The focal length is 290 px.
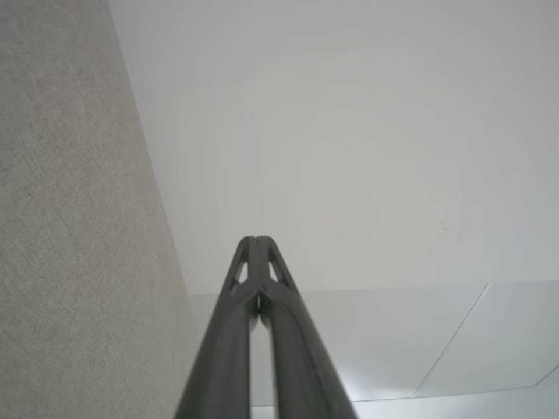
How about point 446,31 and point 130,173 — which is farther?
point 446,31

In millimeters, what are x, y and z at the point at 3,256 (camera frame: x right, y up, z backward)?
(-162, -28, -146)

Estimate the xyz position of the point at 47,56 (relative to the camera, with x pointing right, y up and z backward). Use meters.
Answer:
(-0.175, 0.116, -0.186)

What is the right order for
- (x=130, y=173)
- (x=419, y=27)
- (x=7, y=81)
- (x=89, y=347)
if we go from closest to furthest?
1. (x=7, y=81)
2. (x=89, y=347)
3. (x=130, y=173)
4. (x=419, y=27)

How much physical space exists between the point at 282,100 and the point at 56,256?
1.323 ft

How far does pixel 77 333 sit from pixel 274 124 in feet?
1.36

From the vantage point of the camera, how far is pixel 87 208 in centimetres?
22.5

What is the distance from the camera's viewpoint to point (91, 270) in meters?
0.23

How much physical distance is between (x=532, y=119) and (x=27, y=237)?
749 mm

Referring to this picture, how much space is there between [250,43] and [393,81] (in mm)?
250

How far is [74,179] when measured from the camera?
21.1 cm

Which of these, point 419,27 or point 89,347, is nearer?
point 89,347

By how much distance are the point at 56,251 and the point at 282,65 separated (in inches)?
16.14

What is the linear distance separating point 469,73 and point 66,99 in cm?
58.4

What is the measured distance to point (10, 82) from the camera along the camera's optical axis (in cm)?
15.4

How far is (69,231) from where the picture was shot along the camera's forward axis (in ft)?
0.66

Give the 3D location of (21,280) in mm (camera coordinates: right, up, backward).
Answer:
(-161, -45, -157)

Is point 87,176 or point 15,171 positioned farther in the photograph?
point 87,176

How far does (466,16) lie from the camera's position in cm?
43.8

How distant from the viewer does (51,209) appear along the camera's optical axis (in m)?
0.18

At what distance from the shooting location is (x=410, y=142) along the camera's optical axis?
21.14 inches

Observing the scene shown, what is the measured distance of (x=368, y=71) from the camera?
47.2 cm

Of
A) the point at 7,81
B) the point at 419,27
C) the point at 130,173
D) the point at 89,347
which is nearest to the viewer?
the point at 7,81
